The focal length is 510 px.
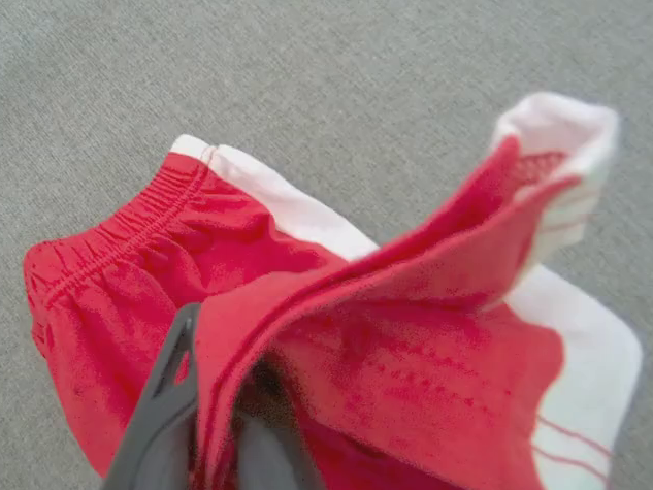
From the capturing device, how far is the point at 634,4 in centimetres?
29.0

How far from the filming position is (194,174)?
0.211m

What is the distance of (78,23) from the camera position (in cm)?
24.5

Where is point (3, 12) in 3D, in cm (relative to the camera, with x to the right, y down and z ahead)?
(-17.4, -12.8, 24.7)

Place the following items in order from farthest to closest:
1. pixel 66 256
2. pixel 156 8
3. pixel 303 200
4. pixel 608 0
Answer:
pixel 608 0 > pixel 156 8 > pixel 303 200 > pixel 66 256

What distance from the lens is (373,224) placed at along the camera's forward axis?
0.731ft

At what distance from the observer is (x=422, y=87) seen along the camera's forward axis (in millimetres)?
249

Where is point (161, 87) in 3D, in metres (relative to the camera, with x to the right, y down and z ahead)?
(-0.079, -0.077, 0.236)

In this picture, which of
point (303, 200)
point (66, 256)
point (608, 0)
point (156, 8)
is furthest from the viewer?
point (608, 0)

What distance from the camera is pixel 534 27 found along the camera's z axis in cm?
27.2

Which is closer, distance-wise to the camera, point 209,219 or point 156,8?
point 209,219

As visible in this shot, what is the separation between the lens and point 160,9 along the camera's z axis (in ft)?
0.819

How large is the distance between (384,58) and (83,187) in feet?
0.509

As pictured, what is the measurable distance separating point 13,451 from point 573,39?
12.71 inches

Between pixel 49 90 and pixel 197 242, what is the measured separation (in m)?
0.122

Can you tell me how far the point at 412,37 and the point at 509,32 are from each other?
47 mm

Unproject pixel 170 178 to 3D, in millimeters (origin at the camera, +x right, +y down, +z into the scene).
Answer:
(-67, -28, 210)

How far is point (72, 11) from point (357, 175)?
0.570 ft

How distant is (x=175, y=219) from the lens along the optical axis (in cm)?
19.9

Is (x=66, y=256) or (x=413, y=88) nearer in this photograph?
(x=66, y=256)

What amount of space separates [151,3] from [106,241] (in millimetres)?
138

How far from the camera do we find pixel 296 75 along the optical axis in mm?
244

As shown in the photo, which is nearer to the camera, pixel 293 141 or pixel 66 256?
pixel 66 256
